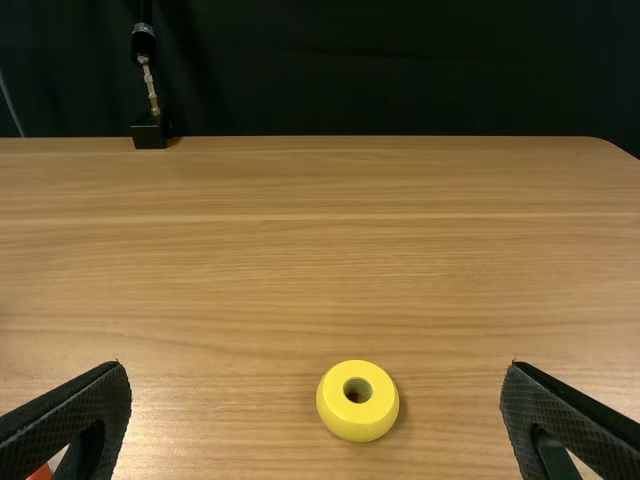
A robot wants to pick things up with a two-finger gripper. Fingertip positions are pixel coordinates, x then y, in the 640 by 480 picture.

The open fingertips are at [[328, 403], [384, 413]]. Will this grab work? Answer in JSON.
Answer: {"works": false, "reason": "too_narrow"}

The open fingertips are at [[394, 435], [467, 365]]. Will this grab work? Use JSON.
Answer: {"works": false, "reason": "finger_hits_object"}

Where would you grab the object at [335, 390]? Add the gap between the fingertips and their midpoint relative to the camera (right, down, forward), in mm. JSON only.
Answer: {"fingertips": [[299, 398], [415, 419]], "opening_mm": 71, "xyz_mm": [26, 102, 235]}

